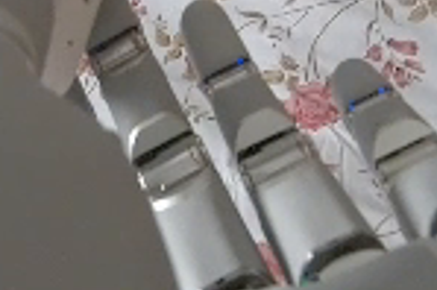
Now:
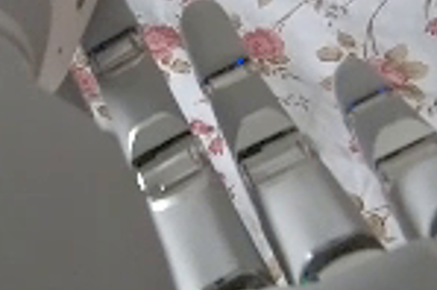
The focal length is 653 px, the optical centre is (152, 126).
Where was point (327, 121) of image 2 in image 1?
hidden
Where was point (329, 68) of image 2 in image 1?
hidden
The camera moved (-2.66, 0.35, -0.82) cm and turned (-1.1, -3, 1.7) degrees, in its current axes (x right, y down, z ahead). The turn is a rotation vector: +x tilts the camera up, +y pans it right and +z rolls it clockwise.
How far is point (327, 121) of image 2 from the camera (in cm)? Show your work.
In image 1: hidden, so can't triangulate
Depth by eye ≈ 65.6 cm
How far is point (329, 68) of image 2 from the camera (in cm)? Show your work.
In image 1: hidden, so can't triangulate
Depth by eye ≈ 69.4 cm
